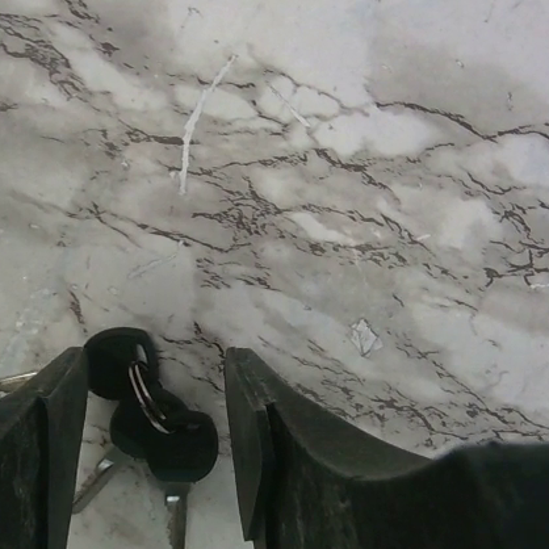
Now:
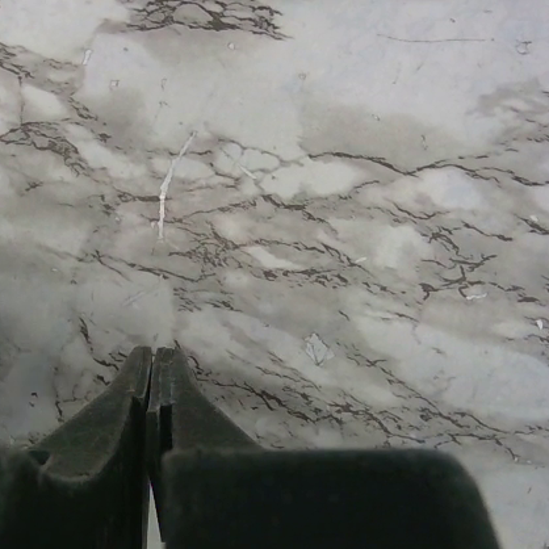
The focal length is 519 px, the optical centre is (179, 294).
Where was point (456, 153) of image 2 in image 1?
[543, 118]
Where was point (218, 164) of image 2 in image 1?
[263, 103]
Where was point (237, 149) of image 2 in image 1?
[288, 84]
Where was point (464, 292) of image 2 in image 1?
[529, 279]
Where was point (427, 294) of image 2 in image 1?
[490, 281]
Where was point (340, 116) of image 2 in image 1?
[418, 56]
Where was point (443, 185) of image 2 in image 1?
[523, 156]
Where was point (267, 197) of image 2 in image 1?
[321, 152]
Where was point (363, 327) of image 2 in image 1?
[417, 315]
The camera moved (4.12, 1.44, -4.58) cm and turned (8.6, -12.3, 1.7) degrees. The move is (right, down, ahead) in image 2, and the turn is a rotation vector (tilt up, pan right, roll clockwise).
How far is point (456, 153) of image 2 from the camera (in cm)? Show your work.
In image 1: (543, 118)
Lens distortion: small
With the camera's turn undone = (543, 118) rotated by (-8.6, 12.3, -1.7) degrees = (713, 162)
Shift in x = 713 - 456 = 257 px
Pixels from centre = 713 - 179 = 534 px
Depth = (focal length * move right - pixels from centre * move ahead) / shift = (519 * 4.12 - 534 * (-4.58)) / 257 = (2138.28 - (-2445.72)) / 257 = 4584 / 257 = 17.8 cm
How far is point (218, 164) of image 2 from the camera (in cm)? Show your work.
In image 1: (263, 103)
Lens distortion: small
With the camera's turn undone = (263, 103) rotated by (-8.6, 12.3, -1.7) degrees = (372, 175)
Shift in x = 372 - 218 = 154 px
Pixels from centre = 372 - 179 = 193 px
Depth = (focal length * move right - pixels from centre * move ahead) / shift = (519 * 4.12 - 193 * (-4.58)) / 154 = (2138.28 - (-883.94)) / 154 = 3022.22 / 154 = 19.6 cm
